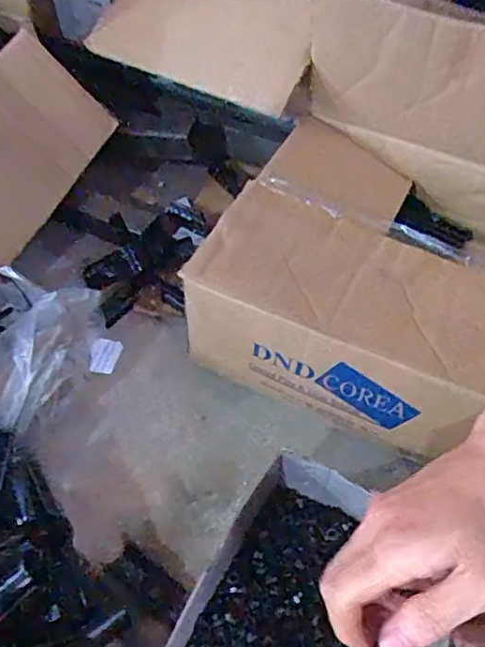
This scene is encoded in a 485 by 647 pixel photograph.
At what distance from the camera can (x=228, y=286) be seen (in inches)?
19.49

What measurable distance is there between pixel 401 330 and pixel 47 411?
0.342 metres

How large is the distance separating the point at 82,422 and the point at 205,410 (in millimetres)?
122

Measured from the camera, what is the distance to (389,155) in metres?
0.636

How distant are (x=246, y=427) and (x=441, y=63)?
1.241ft

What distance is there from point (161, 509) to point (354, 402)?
0.201m

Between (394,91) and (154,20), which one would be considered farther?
(154,20)

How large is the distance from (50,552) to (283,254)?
12.50 inches

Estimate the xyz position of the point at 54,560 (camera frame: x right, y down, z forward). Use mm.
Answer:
(-151, 192, 459)

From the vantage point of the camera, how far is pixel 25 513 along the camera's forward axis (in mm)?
471

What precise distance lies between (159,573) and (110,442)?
0.464ft

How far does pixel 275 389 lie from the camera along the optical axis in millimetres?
546

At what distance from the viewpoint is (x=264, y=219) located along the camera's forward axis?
21.50 inches

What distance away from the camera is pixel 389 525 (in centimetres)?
30.6

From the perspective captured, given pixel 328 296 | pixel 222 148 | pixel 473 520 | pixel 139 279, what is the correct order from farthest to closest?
pixel 222 148
pixel 139 279
pixel 328 296
pixel 473 520

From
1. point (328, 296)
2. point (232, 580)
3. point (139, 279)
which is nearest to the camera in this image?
point (232, 580)

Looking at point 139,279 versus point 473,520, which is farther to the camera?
point 139,279

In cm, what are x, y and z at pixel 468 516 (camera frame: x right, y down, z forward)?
(11.7, 10.1, 29.3)

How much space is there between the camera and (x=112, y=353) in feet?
2.084

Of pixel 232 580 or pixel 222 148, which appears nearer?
pixel 232 580

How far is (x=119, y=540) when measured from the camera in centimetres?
50.0

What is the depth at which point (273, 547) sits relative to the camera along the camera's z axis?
1.537 feet

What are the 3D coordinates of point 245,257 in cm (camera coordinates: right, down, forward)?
(0.3, -5.6, 51.6)
